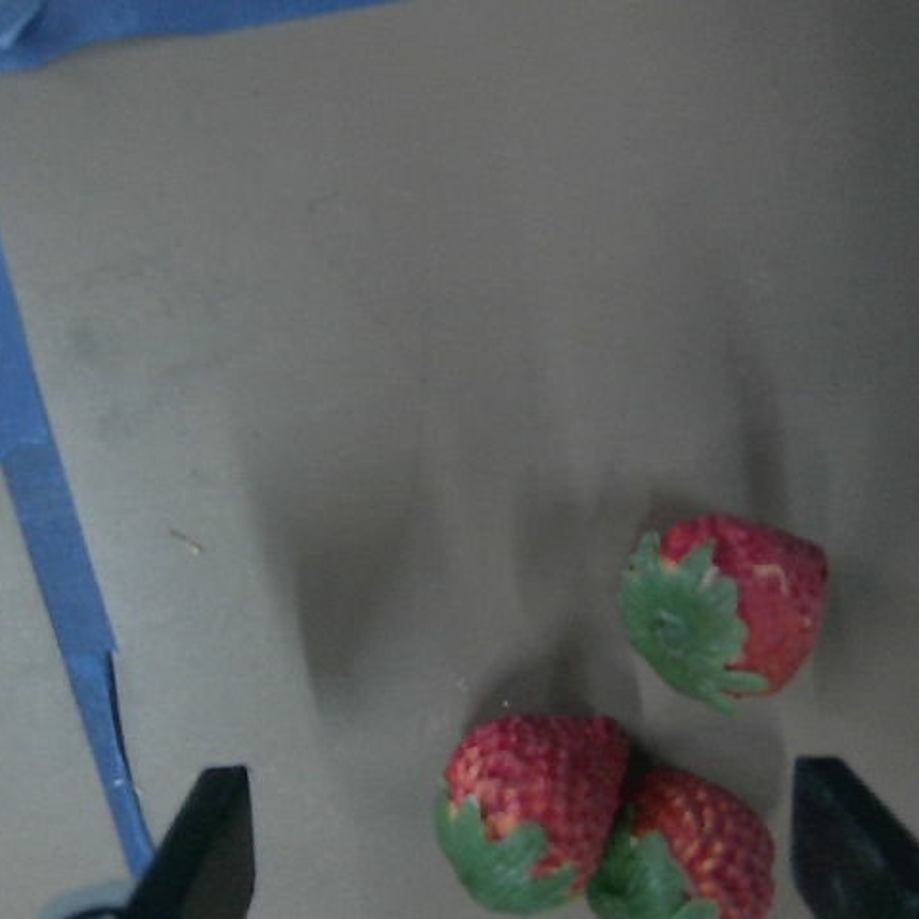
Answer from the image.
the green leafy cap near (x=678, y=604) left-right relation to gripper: Right
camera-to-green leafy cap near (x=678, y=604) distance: 6 in
